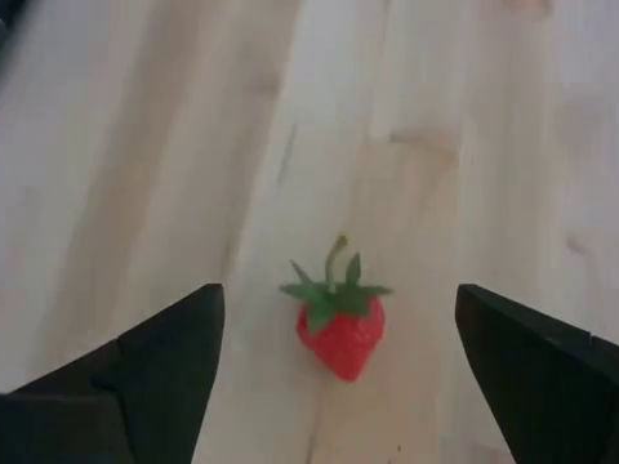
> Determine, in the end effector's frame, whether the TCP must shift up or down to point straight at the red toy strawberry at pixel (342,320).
Down
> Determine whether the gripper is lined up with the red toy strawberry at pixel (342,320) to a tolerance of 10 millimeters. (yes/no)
No
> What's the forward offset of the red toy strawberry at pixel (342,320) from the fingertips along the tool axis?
3.3 centimeters
